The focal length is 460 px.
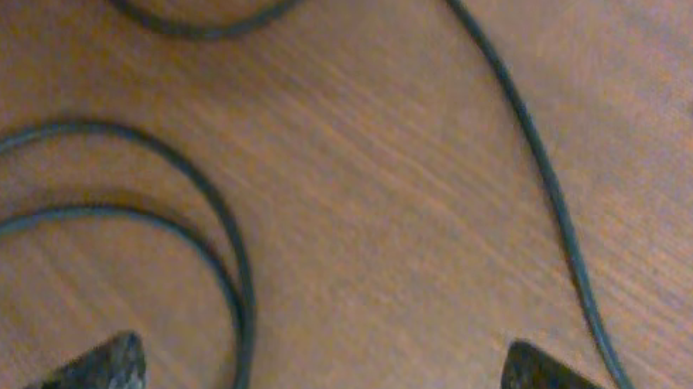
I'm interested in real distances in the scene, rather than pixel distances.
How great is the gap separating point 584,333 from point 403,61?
158mm

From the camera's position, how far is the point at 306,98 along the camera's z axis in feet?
0.755

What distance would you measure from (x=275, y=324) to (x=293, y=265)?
0.027 m

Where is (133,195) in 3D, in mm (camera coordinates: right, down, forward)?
(-99, 1, 210)

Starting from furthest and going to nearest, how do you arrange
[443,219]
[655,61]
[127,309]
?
[655,61], [443,219], [127,309]

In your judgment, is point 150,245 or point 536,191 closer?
point 150,245

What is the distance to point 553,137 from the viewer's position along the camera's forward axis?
0.237m

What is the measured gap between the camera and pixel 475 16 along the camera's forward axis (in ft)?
0.823

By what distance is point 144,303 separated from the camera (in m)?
0.199

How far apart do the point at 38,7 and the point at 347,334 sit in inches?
8.84

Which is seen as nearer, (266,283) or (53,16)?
(266,283)

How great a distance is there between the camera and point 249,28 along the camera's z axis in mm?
236

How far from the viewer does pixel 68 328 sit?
0.633 feet

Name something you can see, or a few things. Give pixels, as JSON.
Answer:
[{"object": "looped strand", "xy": [226, 276]}]

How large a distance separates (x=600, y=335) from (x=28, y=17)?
1.041 feet

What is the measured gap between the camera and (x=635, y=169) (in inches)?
9.31

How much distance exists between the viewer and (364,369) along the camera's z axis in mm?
200

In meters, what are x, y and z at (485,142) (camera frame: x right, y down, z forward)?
(0.070, -0.026, 0.233)
